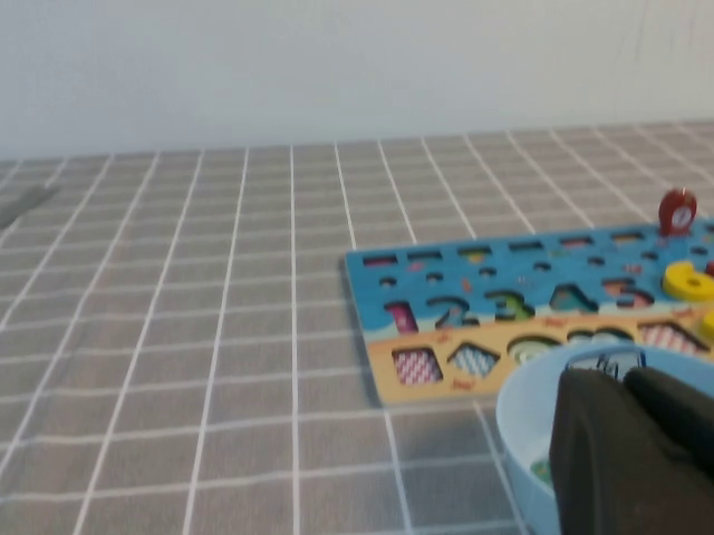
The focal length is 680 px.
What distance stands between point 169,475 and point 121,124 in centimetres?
50.5

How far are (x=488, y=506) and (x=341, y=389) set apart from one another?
107 mm

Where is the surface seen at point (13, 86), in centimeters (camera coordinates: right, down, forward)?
(-35.4, -19.3, 70.2)

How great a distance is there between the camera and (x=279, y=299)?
46.3 centimetres

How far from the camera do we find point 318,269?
1.637 feet

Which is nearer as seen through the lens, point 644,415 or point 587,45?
point 644,415

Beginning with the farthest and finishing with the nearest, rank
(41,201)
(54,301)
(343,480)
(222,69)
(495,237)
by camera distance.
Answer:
(222,69)
(41,201)
(495,237)
(54,301)
(343,480)

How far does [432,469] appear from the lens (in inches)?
12.57

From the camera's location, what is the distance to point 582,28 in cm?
71.2

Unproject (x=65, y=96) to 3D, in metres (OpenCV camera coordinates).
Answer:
(-0.305, -0.185, 0.710)

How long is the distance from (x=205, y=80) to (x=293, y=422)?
0.472 m

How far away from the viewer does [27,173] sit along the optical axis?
2.330 ft

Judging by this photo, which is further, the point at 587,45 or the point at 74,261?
the point at 587,45

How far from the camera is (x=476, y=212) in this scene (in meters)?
0.575

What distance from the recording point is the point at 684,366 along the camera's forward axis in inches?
12.37

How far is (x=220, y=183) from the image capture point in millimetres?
660

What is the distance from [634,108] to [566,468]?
0.739 metres

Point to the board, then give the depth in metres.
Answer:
(446,280), 0.467 metres
